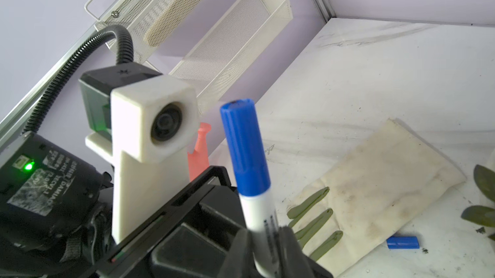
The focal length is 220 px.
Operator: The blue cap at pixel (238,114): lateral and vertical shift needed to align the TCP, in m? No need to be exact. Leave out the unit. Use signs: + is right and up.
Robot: (-0.01, 0.05)
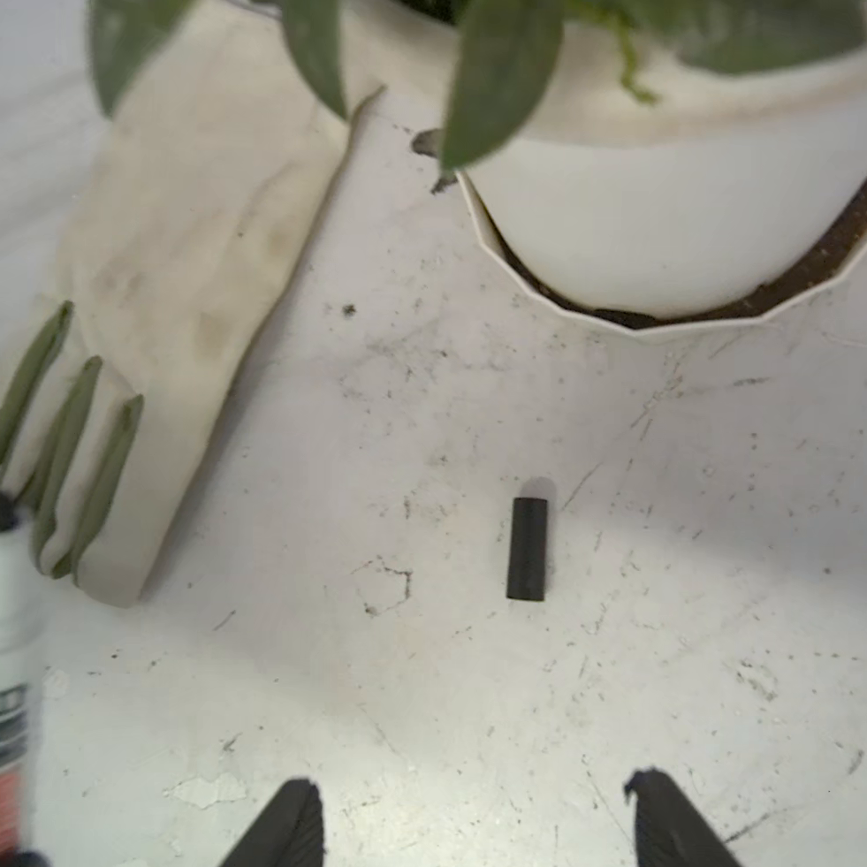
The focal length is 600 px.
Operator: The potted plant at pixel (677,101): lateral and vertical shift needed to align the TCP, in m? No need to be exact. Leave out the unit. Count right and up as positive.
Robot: (0.03, 0.09)
